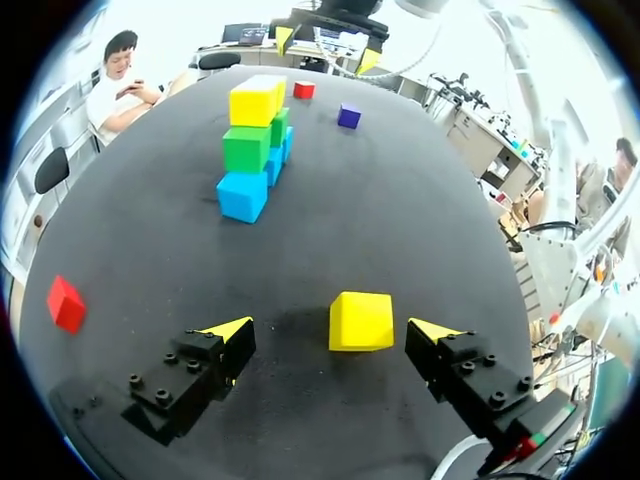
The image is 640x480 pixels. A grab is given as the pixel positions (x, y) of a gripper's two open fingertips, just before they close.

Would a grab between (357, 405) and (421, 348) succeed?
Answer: No

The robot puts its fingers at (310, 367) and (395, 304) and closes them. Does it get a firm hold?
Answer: Yes

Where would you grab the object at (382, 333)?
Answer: [[336, 380], [363, 279]]

